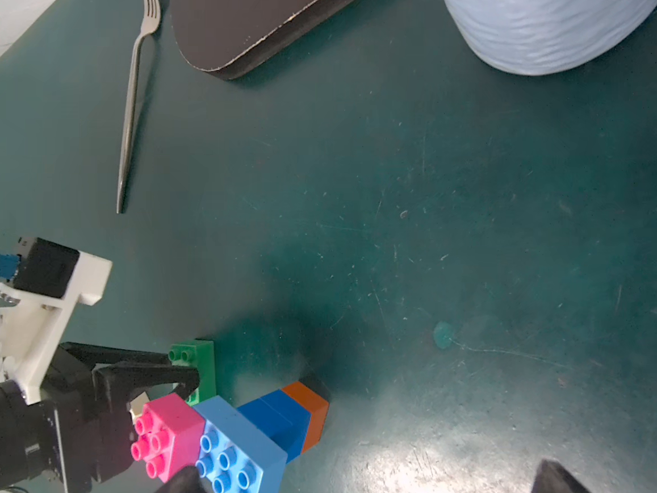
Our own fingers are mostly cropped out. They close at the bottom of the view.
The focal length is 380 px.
- What lateral correction lines the TCP up with the partly built spoon near (237, 444)?
A: right by 6.9cm B: left by 6.9cm
- B
- What lateral correction lines the TCP up with the thin silver metal fork near (136, 72)?
A: right by 23.3cm B: left by 23.3cm
- B
- How should the TCP move vertically in its camera image, up or down, to point straight at the thin silver metal fork near (136, 72)?
A: down B: up
- B
- How far does the arm still need to advance before the fingertips are even with the partly built spoon near (237, 444)?
A: 8.7cm B: 14.5cm
- A
- What's the remaining forward stroke to the thin silver metal fork near (136, 72)?
A: 253.1cm B: 70.4cm C: 37.1cm D: 133.5cm
- C
